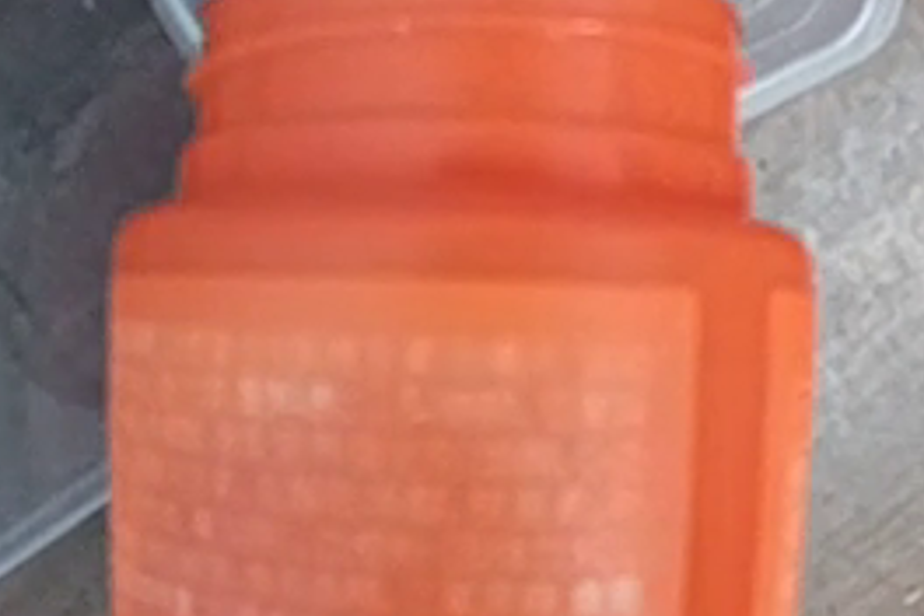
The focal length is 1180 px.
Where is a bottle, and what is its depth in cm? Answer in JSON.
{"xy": [467, 330], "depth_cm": 6.4}
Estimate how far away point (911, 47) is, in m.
0.133
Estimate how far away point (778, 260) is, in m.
0.071
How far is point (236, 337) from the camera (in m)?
0.068
